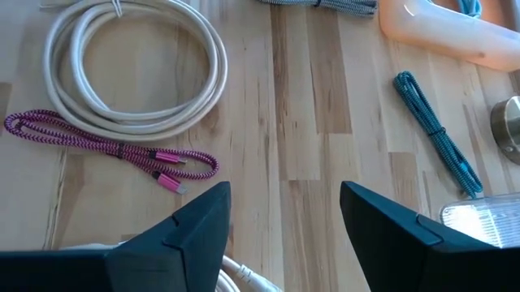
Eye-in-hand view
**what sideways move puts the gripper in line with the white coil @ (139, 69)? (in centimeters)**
Left by 13.0cm.

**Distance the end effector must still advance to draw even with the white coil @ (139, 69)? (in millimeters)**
About 159mm.

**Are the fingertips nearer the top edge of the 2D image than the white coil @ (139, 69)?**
No.

